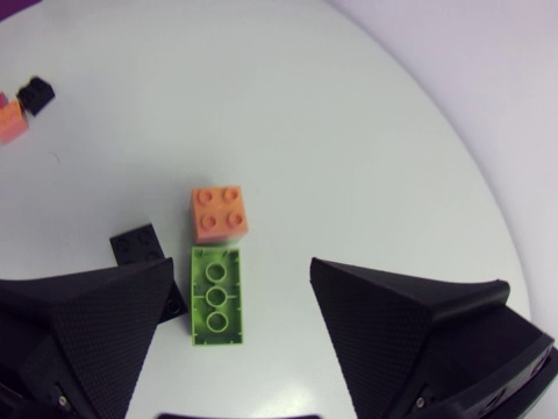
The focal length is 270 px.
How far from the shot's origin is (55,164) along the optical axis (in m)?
0.157

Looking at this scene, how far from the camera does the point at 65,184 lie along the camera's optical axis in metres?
0.157

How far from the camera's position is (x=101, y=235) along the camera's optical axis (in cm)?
15.8

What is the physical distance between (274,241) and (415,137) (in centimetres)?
27.0

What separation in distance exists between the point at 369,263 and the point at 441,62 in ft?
1.350

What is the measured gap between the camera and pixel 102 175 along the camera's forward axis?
0.564 ft

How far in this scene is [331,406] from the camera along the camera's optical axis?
0.172m

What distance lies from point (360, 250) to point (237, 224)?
0.128 metres

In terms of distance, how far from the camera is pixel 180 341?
0.155 meters

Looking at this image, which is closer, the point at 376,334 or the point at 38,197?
the point at 376,334

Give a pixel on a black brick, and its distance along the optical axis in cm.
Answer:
(142, 247), 15.1 cm

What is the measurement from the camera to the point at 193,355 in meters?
0.154

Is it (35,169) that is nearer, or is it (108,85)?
(35,169)

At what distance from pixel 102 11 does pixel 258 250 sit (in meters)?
0.390

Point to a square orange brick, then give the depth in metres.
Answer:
(219, 213), 0.156 metres

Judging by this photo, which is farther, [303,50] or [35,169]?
[303,50]

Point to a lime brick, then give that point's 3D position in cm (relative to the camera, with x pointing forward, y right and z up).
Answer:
(215,293), at (15.7, -3.9, -5.3)

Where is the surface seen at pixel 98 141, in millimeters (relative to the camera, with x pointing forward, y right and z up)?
(179, -150, 56)

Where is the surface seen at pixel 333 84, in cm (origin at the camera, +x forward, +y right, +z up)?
(31.0, 7.3, 15.9)

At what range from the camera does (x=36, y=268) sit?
12.8 cm
